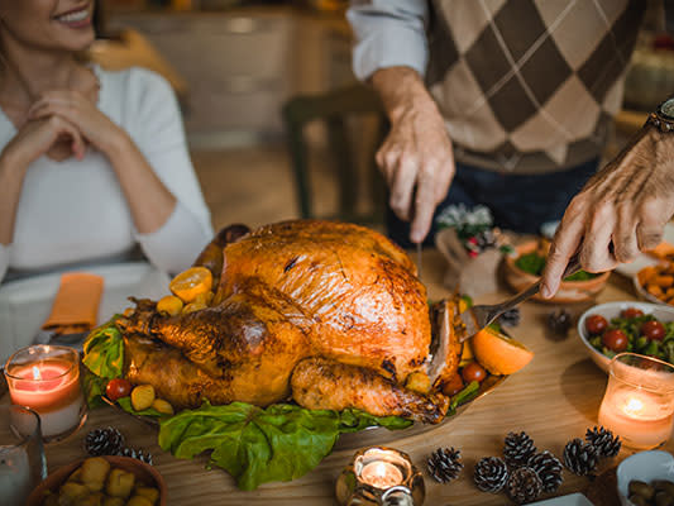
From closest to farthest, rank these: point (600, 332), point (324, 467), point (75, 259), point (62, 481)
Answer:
point (62, 481) → point (324, 467) → point (600, 332) → point (75, 259)

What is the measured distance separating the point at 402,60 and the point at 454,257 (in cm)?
55

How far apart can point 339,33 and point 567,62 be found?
3799 mm

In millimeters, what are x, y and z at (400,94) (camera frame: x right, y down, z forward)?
(150, -377, 1286)

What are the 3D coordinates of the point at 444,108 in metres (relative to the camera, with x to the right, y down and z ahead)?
(0.32, -0.43, 1.61)

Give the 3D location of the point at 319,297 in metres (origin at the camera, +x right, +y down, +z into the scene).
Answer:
(-0.03, 0.08, 0.92)

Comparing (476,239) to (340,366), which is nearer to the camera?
(340,366)

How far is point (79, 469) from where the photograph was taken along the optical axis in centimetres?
68

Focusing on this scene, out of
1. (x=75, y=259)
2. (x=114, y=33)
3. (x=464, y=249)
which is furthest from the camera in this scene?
(x=114, y=33)

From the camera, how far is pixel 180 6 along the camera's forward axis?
238 inches

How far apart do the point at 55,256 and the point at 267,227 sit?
2.67 feet

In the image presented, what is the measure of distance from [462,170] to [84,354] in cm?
118

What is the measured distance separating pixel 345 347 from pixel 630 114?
2.47 m

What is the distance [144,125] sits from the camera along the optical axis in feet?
5.36

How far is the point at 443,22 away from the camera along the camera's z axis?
4.92ft

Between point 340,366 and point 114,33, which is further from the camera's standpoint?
point 114,33

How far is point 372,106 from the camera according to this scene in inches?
104

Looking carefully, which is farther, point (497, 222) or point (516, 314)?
point (497, 222)

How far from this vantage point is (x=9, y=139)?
1.47 m

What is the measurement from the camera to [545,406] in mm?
945

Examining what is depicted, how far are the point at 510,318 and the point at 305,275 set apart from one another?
510 millimetres

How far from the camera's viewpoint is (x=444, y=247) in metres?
1.36

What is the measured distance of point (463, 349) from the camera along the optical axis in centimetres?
98
